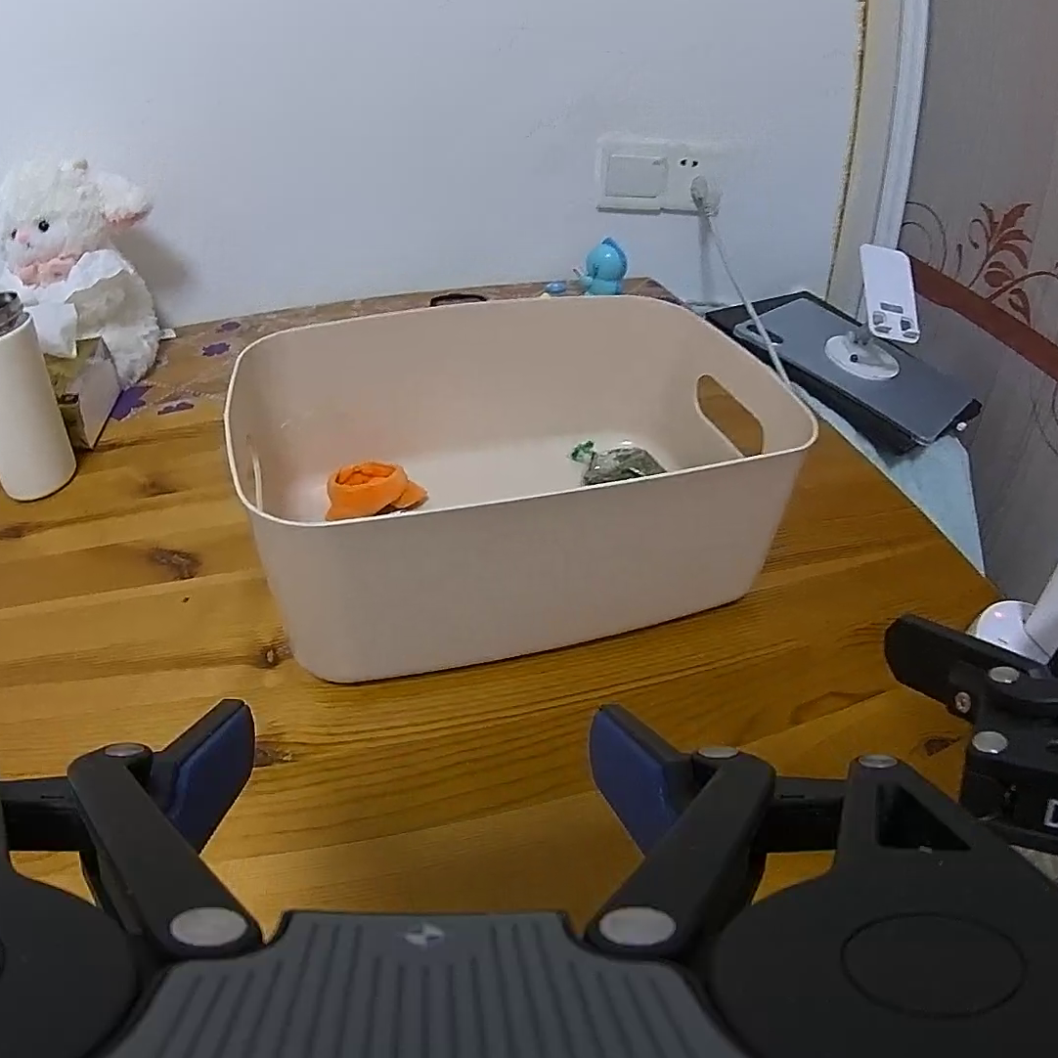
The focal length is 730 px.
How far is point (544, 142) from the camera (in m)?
0.713
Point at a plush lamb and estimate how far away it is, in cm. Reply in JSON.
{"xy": [77, 274], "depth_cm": 56.4}
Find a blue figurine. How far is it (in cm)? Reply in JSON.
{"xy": [605, 266], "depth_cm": 73.5}
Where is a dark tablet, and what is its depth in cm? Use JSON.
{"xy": [909, 402], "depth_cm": 68.6}
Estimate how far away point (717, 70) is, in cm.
68.4
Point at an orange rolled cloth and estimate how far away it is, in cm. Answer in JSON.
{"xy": [371, 491], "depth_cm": 45.1}
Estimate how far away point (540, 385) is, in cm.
49.5
